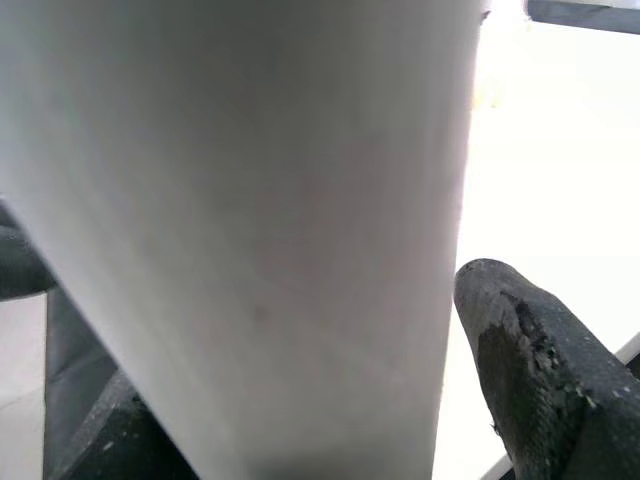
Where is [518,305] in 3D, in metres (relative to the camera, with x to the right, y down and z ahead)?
(0.034, 0.012, 0.070)

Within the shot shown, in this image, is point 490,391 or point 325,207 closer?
point 325,207

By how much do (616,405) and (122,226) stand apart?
0.216 feet

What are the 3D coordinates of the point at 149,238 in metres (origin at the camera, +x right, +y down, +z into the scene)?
(-0.019, 0.000, 0.045)

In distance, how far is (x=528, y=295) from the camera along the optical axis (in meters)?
0.072

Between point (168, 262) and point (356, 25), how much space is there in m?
0.032

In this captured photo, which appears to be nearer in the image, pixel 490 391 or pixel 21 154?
pixel 21 154

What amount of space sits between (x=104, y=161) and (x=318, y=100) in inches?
0.88

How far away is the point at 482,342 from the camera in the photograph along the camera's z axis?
3.06 inches

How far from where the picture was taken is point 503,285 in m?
0.077

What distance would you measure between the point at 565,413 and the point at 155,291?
5.8 centimetres

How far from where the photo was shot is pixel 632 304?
0.221 m

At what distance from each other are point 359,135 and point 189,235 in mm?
22

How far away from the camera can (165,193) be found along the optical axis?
0.043 meters

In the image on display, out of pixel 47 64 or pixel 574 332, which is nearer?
pixel 47 64

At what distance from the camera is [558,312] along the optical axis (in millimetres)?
69

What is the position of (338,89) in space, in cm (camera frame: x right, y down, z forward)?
(0.2, -1.5, 4.1)

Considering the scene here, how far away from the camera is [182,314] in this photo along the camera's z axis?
0.051 m

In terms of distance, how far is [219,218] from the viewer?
0.147 feet

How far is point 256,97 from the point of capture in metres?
0.040
